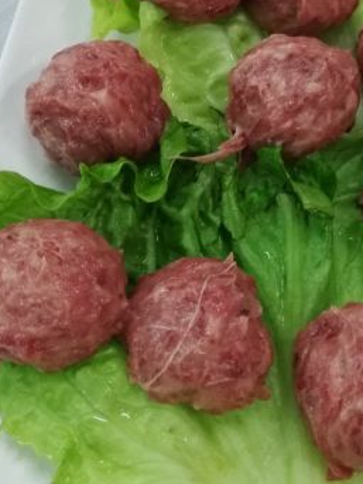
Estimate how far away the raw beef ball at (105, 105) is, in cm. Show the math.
Opposite edges: (25, 107), (167, 107)
Actual span ≈ 4.6 cm
Span in the image = 167 - 25 = 142 px
Focal length ≈ 740 px
Depth = focal length · actual span / span in the image = 740 · 4.6 / 142 = 24.0 cm
